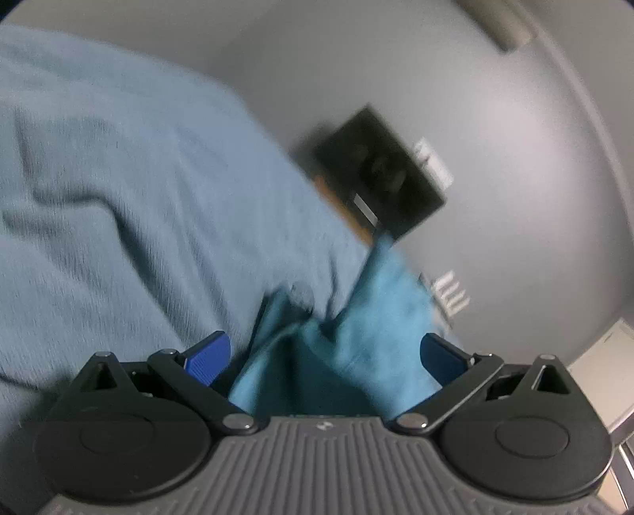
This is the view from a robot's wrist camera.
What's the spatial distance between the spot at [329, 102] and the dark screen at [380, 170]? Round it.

approximately 0.6m

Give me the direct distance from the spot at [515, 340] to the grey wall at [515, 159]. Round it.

approximately 1.5m

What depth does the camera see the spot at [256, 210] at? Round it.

approximately 0.5m

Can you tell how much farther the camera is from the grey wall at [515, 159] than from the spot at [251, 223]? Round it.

approximately 1.2m

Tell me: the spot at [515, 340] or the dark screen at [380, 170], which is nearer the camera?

the dark screen at [380, 170]

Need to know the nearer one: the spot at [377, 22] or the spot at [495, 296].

the spot at [377, 22]

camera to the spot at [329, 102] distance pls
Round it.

approximately 1.7m

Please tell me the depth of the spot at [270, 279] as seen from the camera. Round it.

approximately 0.4m

